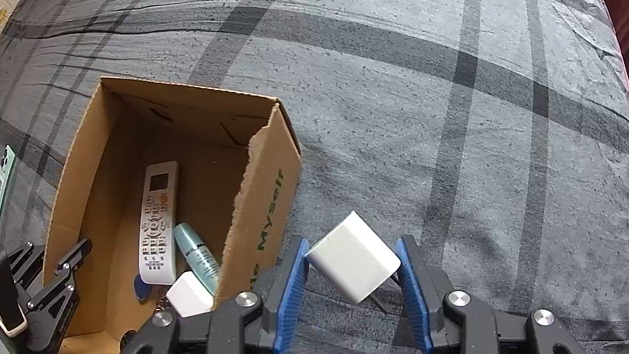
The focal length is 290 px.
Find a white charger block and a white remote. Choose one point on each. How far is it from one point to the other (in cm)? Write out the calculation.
White charger block: at (352, 255), depth ≈ 10.8 cm
White remote: at (157, 211), depth ≈ 25.6 cm
Offset in the image plane ≈ 20.7 cm
Depth offset = 25.6 − 10.8 = 14.8 cm
Straight-line distance = √(offset in the image plane² + depth offset²) = √(20.7² + 14.8²) = 25.4 cm
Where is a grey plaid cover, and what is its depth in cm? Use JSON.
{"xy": [441, 57], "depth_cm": 33.6}
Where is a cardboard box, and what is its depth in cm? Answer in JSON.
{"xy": [233, 146], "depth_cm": 29.5}
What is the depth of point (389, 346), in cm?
24.2
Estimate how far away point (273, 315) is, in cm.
7.3
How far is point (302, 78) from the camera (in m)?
0.32
